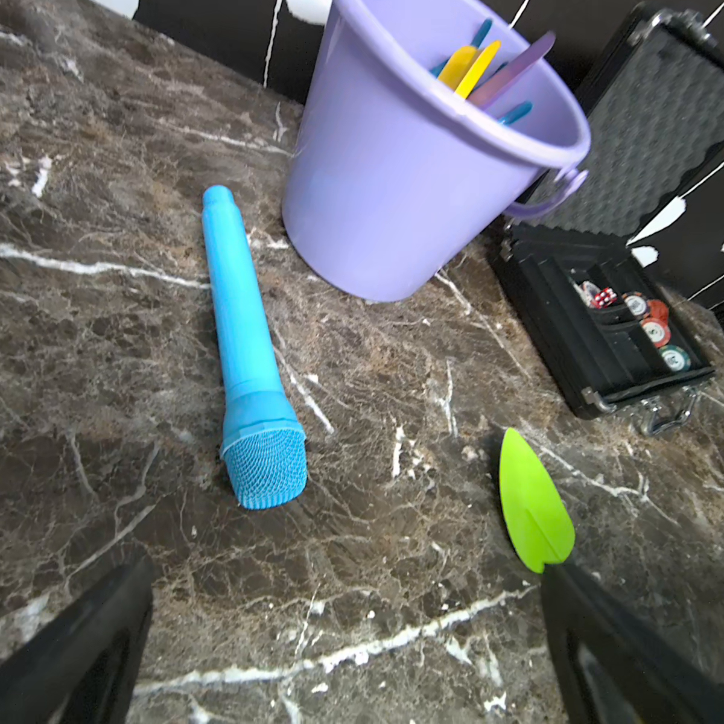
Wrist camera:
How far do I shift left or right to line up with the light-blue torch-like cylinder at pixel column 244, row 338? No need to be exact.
left: 6 centimetres

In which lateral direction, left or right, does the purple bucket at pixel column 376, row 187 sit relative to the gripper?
right

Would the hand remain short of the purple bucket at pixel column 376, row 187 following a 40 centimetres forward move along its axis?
no

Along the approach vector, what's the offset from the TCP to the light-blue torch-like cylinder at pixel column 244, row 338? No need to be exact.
17 centimetres

